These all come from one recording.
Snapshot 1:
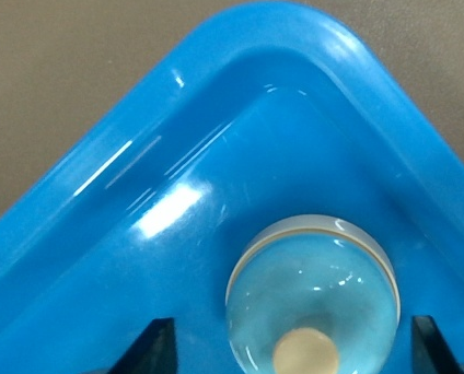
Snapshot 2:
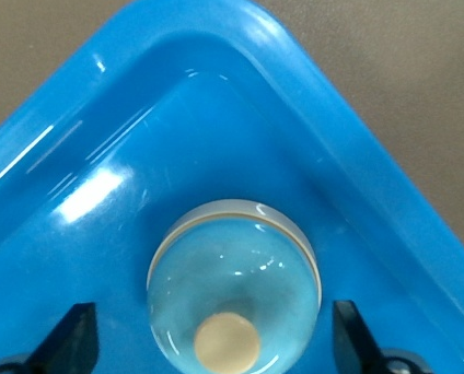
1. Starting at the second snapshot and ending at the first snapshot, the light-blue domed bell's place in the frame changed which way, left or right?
Right.
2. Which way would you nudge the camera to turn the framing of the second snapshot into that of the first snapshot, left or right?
Left.
